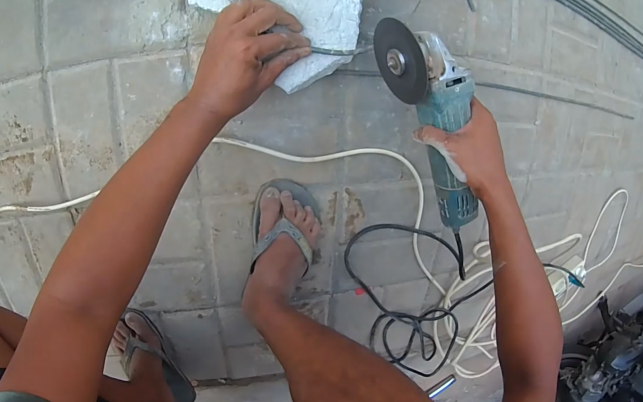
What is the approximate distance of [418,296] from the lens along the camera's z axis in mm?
724

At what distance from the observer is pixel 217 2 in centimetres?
33.6

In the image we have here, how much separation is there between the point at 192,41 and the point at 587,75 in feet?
2.678

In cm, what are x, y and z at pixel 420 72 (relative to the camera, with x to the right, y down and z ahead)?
(9.9, -12.7, 32.9)

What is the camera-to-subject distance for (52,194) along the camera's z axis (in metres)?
0.429

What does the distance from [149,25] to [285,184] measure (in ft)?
0.979

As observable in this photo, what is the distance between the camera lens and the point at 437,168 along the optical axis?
415 mm

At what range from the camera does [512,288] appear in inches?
13.77

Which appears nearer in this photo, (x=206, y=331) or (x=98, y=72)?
(x=98, y=72)

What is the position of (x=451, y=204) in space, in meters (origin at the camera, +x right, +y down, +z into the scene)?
(0.165, 0.003, 0.434)

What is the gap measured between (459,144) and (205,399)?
0.720 m

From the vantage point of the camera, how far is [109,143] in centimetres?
43.1

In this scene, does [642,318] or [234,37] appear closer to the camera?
[234,37]

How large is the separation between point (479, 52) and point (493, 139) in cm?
25.0

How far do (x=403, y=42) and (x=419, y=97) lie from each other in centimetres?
6.1

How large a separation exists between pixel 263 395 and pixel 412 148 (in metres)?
0.635

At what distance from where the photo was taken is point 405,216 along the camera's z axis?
1.986 feet

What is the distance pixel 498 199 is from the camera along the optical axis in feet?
1.182

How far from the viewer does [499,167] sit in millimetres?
367

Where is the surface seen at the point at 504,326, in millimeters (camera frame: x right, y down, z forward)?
(213, 142, 356)

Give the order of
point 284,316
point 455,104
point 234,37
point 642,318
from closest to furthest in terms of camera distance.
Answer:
point 234,37
point 455,104
point 284,316
point 642,318

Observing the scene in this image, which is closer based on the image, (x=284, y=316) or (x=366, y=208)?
(x=284, y=316)

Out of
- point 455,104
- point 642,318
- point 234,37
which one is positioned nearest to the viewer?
point 234,37
